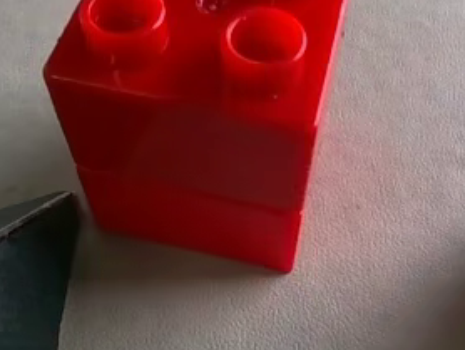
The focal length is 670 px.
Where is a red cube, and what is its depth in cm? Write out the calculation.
Pixel: (188, 69)
Edges: (56, 47), (321, 101)
Apparent size = sqrt((321 - 56)^2 + (101 - 47)^2) = 270 px
Physical size ≈ 3.2 cm
Distance = focal length * physical size / apparent size = 670 * 3.2 / 270 = 7.9 cm
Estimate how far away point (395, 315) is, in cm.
9.4
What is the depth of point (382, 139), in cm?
11.1
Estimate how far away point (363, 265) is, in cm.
9.9
